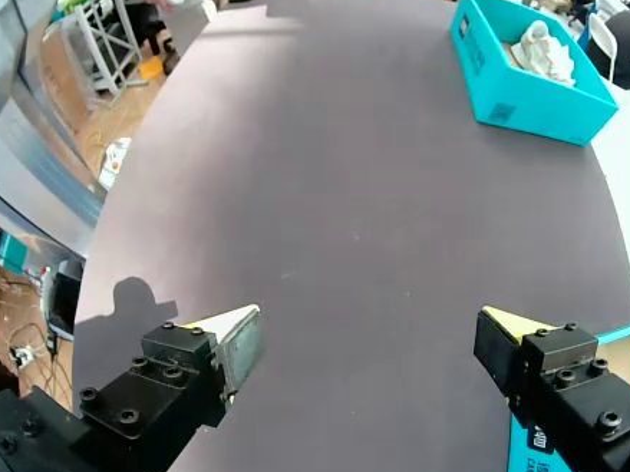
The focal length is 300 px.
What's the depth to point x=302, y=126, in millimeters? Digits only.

472

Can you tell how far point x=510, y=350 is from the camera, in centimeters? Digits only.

7.6

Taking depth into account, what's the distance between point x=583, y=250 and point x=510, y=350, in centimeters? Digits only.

48.8

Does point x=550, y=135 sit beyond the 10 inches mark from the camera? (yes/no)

yes

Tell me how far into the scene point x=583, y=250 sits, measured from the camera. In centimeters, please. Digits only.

36.6

